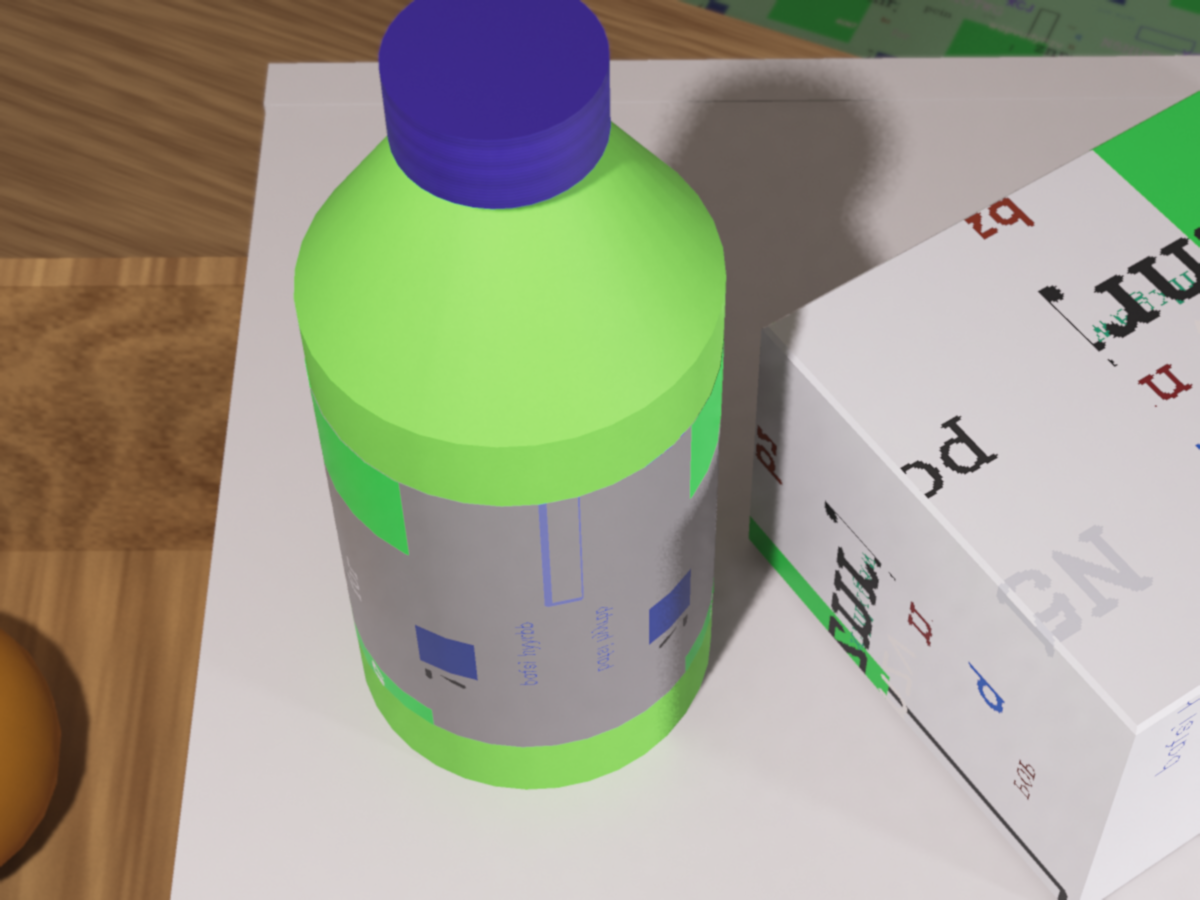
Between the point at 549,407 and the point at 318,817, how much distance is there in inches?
4.40

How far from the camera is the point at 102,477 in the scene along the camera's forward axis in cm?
58.1

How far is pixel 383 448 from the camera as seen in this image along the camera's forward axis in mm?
332

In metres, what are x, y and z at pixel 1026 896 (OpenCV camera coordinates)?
(0.070, 0.074, 0.389)

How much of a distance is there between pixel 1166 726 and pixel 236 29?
0.683 m

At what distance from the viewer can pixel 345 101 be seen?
0.499 m

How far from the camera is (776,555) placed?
423 mm

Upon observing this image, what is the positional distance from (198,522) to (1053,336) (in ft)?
0.921

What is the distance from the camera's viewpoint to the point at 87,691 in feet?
1.911

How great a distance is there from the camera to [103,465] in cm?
57.7

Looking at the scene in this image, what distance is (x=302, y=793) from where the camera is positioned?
40.3 cm

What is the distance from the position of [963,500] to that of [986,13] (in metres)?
1.686

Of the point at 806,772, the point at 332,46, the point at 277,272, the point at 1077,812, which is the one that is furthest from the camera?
the point at 332,46

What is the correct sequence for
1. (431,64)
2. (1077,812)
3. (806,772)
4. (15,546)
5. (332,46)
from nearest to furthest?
(431,64)
(1077,812)
(806,772)
(15,546)
(332,46)

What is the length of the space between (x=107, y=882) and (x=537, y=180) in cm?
30.2

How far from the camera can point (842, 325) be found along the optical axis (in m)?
0.381

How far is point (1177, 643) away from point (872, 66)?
0.635ft

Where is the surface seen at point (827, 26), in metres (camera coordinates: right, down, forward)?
(0.190, -0.354, 1.976)

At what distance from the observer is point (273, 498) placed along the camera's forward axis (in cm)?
43.9

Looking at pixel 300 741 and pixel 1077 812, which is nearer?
pixel 1077 812

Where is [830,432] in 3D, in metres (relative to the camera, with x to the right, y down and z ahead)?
(0.037, -0.003, 0.378)

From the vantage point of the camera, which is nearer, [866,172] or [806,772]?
[806,772]
